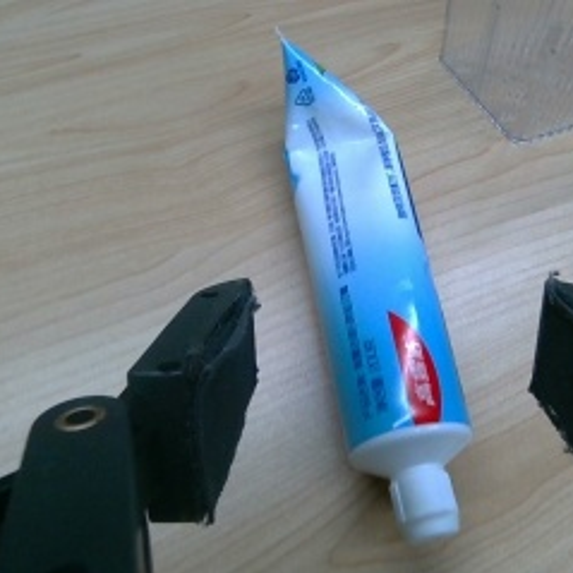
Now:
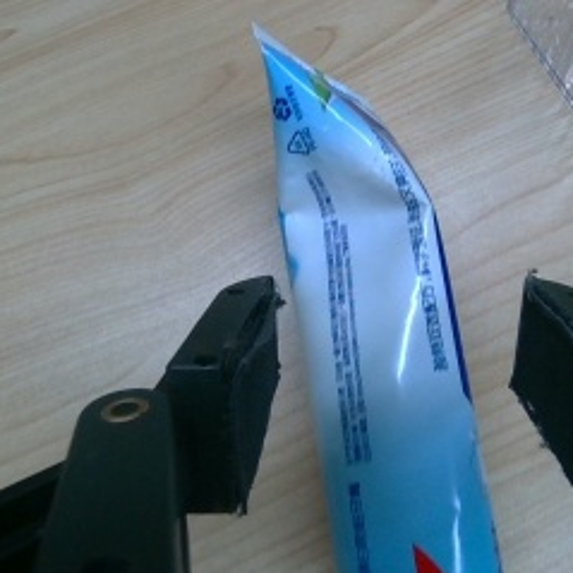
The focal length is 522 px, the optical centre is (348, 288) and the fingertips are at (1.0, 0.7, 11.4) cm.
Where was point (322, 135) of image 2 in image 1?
[319, 92]
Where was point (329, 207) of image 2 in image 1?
[322, 142]
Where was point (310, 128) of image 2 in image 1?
[312, 87]
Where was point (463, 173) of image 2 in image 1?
[414, 148]
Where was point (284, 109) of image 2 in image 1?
[294, 75]
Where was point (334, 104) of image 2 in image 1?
[327, 76]
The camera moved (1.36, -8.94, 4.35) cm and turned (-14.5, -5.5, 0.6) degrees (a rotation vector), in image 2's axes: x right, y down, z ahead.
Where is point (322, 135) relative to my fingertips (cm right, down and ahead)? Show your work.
Match in image 1: (319, 92)
Lens distortion: small
Without the rotation = (319, 92) rotated by (14.5, 5.5, -0.6) degrees = (366, -78)
Disparity in y = -78 − 135 = -213 px
Pixels from centre = -78 − 288 = -366 px
Depth = (focal length × move down − pixels from centre × move ahead) ÷ disparity = (522 × (-8.94) − (-366) × 4.35) ÷ (-213) = (-4666.68 − (-1592.1)) ÷ (-213) = -3074.58 ÷ (-213) = 14.4 cm
Right of the camera = (x − centre x) × depth ÷ focal length = (322 − 348) × 14.4 ÷ 522 = -0.7 cm
Down from the camera = (y − centre y) × depth ÷ focal length = (135 − 288) × 14.4 ÷ 522 = -4.2 cm
Offset = (right, down, depth) − fingertips = (-0.7, -4.2, 14.4) − (1.0, 0.7, 11.4) = (-1.7, -4.9, 3.0) cm
Between the fingers? no
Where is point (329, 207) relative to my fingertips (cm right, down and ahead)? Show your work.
Match in image 1: (322, 142)
Lens distortion: small
Without the rotation = (322, 142) rotated by (14.5, 5.5, -0.6) degrees = (370, -15)
Disparity in y = -15 − 207 = -222 px
Pixels from centre = -15 − 288 = -303 px
Depth = (focal length × move down − pixels from centre × move ahead) ÷ disparity = (522 × (-8.94) − (-303) × 4.35) ÷ (-222) = (-4666.68 − (-1318.05)) ÷ (-222) = -3348.63 ÷ (-222) = 15.1 cm
Right of the camera = (x − centre x) × depth ÷ focal length = (329 − 348) × 15.1 ÷ 522 = -0.5 cm
Down from the camera = (y − centre y) × depth ÷ focal length = (207 − 288) × 15.1 ÷ 522 = -2.3 cm
Offset = (right, down, depth) − fingertips = (-0.5, -2.3, 15.1) − (1.0, 0.7, 11.4) = (-1.5, -3.0, 3.7) cm
Between the fingers? no
